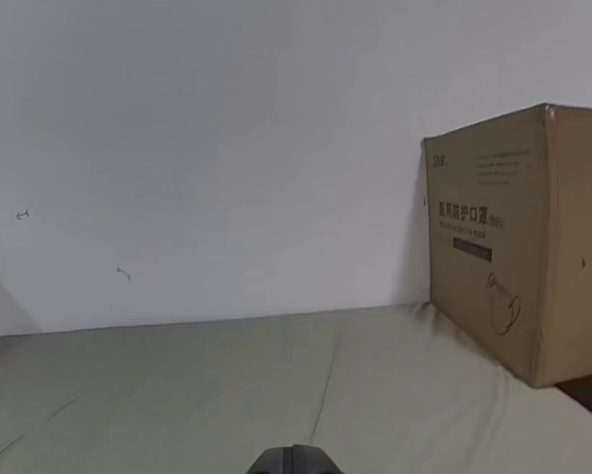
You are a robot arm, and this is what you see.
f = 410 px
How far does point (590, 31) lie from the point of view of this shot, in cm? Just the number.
111.7

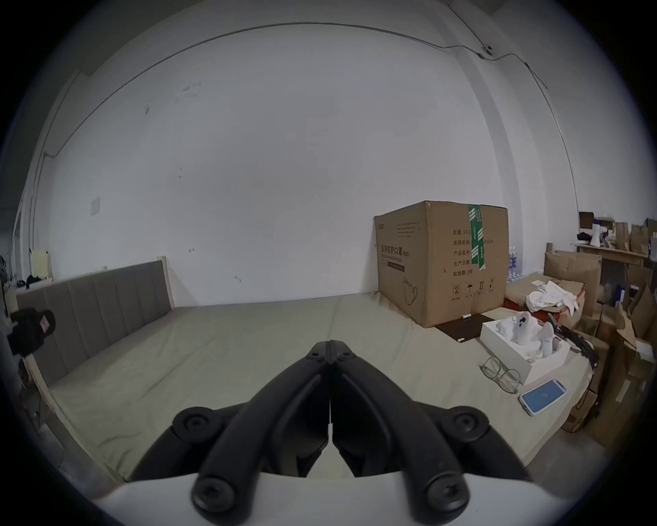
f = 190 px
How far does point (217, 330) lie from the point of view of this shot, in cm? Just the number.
77.7

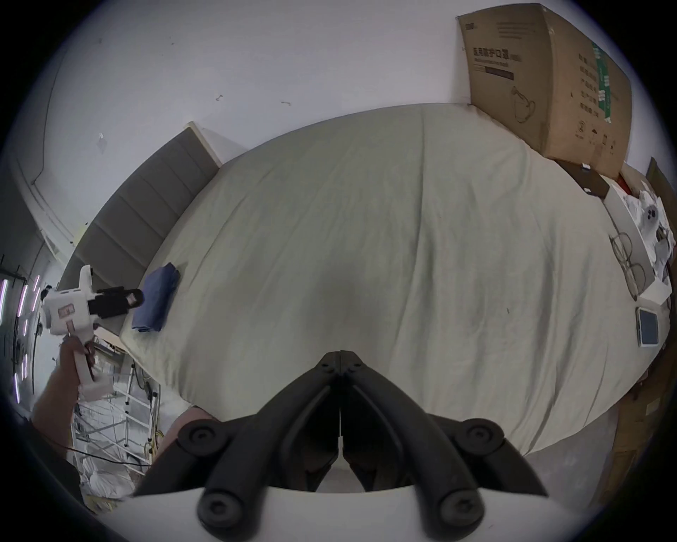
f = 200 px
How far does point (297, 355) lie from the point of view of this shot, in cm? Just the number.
23.8

